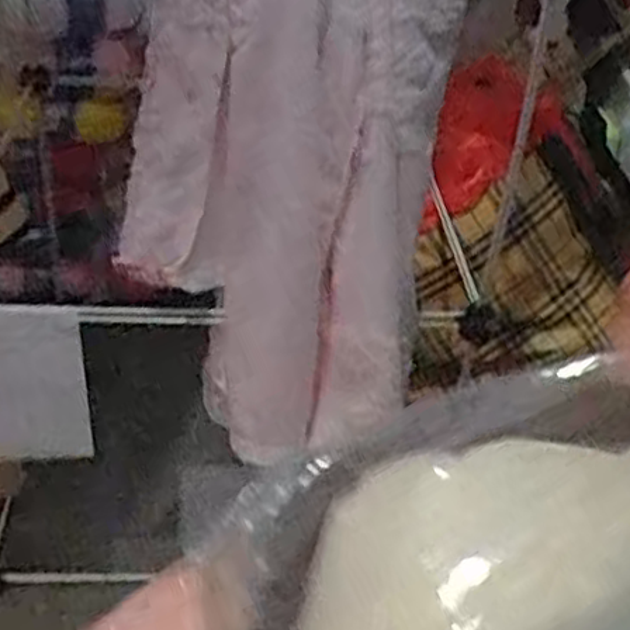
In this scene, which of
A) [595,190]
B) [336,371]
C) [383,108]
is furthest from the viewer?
[595,190]

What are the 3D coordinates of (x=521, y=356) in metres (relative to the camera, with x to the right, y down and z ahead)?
(0.221, 0.044, 0.977)

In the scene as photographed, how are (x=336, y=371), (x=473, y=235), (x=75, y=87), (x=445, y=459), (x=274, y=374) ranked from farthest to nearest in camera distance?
(x=75, y=87), (x=473, y=235), (x=274, y=374), (x=336, y=371), (x=445, y=459)

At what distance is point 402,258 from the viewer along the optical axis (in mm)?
660

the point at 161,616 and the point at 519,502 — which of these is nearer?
the point at 519,502

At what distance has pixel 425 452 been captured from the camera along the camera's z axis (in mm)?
302

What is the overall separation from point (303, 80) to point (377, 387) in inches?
9.35

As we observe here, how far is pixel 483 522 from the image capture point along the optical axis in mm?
268

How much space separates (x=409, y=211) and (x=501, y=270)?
341mm

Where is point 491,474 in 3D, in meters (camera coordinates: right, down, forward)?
(0.055, 0.049, 0.285)

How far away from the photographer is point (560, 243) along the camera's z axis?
98.2 centimetres

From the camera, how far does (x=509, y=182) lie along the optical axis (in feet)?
3.128

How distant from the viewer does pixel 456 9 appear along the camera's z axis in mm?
591

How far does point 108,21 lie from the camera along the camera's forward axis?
123.7cm

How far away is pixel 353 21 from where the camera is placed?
569mm

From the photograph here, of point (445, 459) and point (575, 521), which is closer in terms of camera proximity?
point (575, 521)

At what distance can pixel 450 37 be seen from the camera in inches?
23.71

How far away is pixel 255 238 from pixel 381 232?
9.6 cm

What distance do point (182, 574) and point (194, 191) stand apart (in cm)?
37.9

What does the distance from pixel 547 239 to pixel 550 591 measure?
2.533ft

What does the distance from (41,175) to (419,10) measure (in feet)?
2.654

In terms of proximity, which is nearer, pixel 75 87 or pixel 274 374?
pixel 274 374

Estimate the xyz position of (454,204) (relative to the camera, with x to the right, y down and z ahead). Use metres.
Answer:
(0.144, -0.114, 0.936)
